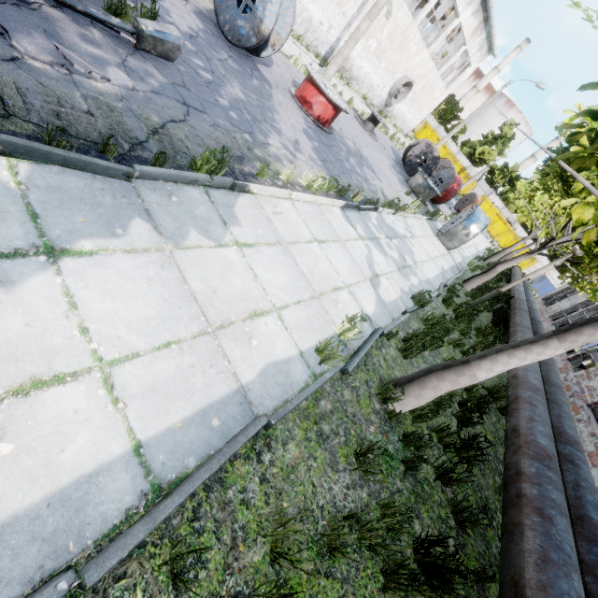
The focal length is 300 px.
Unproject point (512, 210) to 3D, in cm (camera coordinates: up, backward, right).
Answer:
(1390, -4706, 3361)

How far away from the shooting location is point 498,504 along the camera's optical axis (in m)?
4.91

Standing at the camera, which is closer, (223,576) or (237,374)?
(223,576)

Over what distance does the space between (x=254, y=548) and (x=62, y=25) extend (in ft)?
20.8

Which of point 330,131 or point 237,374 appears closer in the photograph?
point 237,374

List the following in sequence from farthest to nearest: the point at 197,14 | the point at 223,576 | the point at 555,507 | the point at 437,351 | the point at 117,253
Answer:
the point at 197,14 > the point at 437,351 > the point at 555,507 > the point at 117,253 > the point at 223,576

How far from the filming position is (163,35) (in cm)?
495

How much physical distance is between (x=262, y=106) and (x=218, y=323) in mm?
6757

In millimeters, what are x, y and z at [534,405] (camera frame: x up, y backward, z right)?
(-1722, -4812, 3797)

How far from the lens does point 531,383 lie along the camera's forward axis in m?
5.52

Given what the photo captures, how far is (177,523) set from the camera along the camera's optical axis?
1.99m

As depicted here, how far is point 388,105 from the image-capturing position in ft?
88.7

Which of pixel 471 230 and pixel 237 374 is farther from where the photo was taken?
pixel 471 230

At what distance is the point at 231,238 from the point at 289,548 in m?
3.25

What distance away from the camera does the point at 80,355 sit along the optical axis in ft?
6.98

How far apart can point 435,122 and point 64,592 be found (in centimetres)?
6243

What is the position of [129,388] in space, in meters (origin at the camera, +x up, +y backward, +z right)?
(-0.66, -2.22, -1.26)

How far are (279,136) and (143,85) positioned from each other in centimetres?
336

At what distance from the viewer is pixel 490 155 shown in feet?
153

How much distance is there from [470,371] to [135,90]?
5.90 metres

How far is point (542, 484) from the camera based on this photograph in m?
3.31

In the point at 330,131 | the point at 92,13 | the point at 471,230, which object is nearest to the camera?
the point at 92,13

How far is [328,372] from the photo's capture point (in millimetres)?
3604
